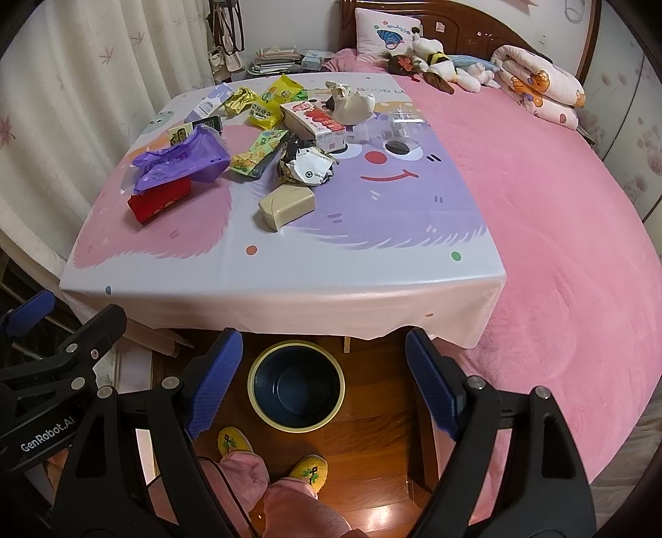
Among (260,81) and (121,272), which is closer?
(121,272)

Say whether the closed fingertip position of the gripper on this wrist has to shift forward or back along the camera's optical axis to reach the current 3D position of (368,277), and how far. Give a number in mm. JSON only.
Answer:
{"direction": "forward", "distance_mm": 120}

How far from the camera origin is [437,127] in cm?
65.0

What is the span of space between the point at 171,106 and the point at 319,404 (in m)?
0.97

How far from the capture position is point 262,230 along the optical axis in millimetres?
279

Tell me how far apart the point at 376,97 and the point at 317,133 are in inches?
10.88

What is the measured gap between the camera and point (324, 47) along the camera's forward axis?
3.780 ft

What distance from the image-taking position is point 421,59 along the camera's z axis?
0.92 meters

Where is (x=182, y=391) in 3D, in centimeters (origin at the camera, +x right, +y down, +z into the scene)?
(-4.9, 4.5, 6.9)

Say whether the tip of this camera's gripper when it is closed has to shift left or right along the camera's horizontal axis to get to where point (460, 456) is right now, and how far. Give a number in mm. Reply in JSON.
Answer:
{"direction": "right", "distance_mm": 34}

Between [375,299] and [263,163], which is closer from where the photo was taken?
[375,299]

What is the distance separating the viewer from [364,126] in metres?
0.35

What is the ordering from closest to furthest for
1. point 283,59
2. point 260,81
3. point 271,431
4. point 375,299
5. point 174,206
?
point 375,299
point 174,206
point 260,81
point 271,431
point 283,59

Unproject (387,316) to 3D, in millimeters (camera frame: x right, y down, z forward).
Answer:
(74, 64, 286)

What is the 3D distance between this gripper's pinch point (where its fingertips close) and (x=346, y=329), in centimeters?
18.6

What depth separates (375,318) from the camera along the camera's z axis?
286 millimetres

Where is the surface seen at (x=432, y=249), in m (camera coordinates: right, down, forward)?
(0.122, -0.014, 0.266)

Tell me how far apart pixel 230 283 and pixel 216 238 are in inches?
2.46

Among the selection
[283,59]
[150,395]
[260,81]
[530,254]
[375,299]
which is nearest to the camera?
[150,395]

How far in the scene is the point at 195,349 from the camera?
0.78 meters

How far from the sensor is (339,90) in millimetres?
335

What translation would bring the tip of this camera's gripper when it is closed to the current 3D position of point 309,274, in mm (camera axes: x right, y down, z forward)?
(-16, -24, 123)

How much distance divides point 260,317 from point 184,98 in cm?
68.5

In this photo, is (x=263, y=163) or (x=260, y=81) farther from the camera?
(x=260, y=81)

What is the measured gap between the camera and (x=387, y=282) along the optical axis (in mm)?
247

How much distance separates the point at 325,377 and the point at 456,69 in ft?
5.07

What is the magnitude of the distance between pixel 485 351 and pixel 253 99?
635mm
